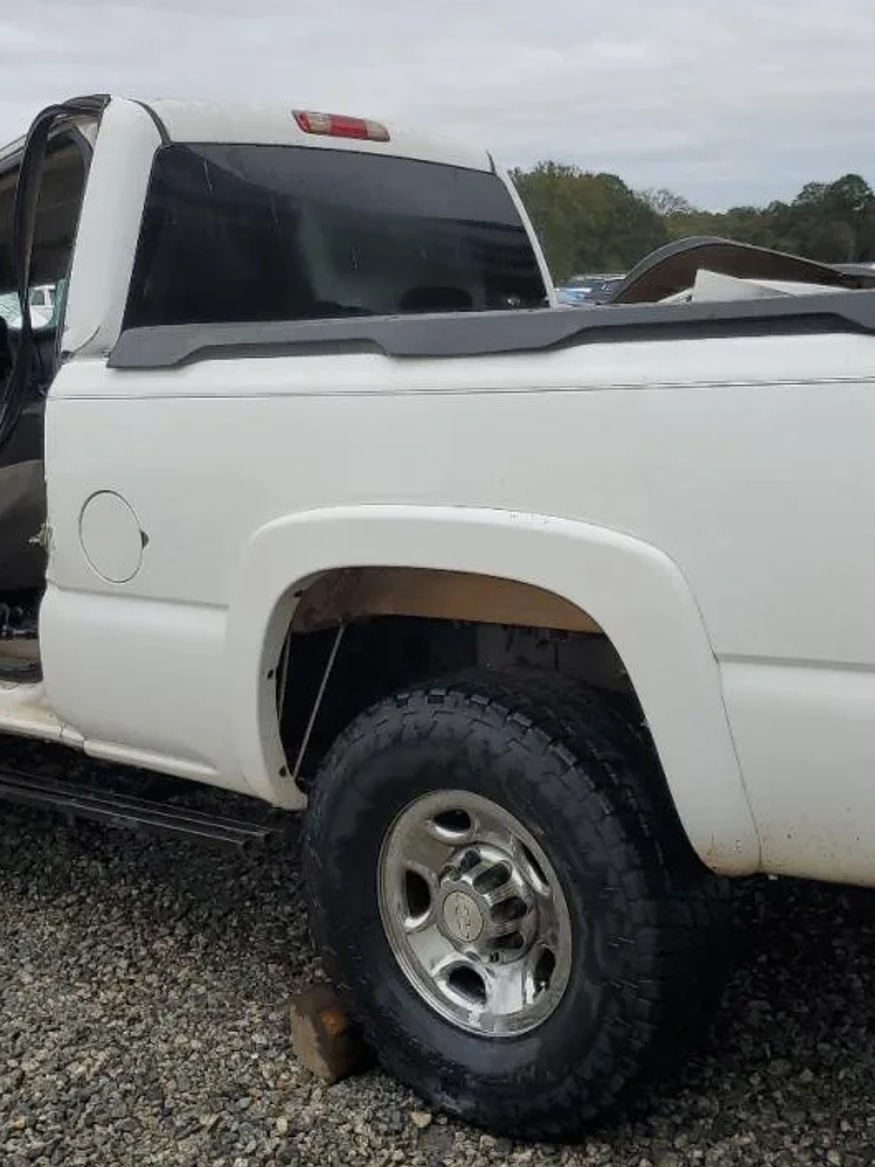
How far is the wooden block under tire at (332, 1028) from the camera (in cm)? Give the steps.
Opposite edges: (296, 993), (348, 1078)
True size ~ 20.7 cm
Size in pixels = sqrt((348 - 296)**2 + (1078 - 993)**2) = 100 px
Focal length ~ 1440 px
Depth = focal length * true size / size in pixels = 1440 * 20.7 / 100 = 298.1 cm
